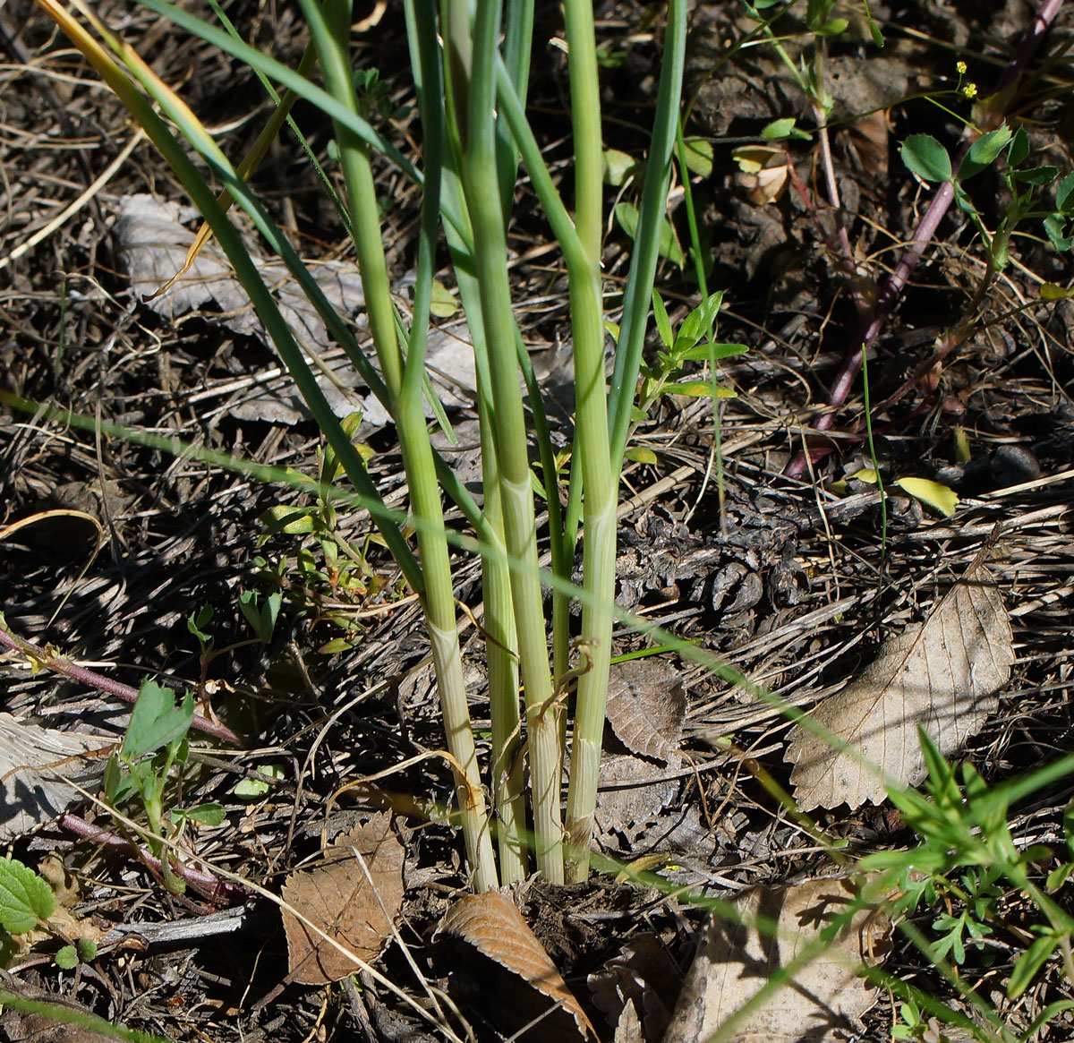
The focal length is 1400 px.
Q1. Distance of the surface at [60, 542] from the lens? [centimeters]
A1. Approximately 31.1 centimetres

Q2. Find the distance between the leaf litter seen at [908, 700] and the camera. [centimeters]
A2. Approximately 25.7 centimetres

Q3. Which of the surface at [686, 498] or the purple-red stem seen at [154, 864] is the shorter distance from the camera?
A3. The purple-red stem seen at [154, 864]

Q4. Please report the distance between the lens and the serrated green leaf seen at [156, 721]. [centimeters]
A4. Approximately 23.3 centimetres

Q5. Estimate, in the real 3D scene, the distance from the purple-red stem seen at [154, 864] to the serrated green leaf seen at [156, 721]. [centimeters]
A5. Approximately 3.1 centimetres

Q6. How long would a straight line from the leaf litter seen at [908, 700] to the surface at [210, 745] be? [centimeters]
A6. Approximately 13.2 centimetres

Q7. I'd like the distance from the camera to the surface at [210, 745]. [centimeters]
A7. Approximately 26.7 centimetres

